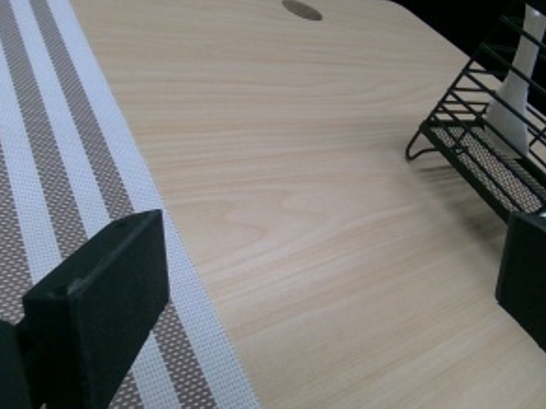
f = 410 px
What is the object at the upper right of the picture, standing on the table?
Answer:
A black wire rack
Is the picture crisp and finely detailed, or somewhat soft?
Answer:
The picture is somewhat soft, with limited fine detail.
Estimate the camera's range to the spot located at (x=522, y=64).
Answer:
It's roughly 234mm from the lens.
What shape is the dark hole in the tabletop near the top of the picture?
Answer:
It looks round, appearing as an oval from this angle.
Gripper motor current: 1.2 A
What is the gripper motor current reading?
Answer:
1.2 A
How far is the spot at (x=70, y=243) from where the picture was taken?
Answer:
Depth: 173mm.
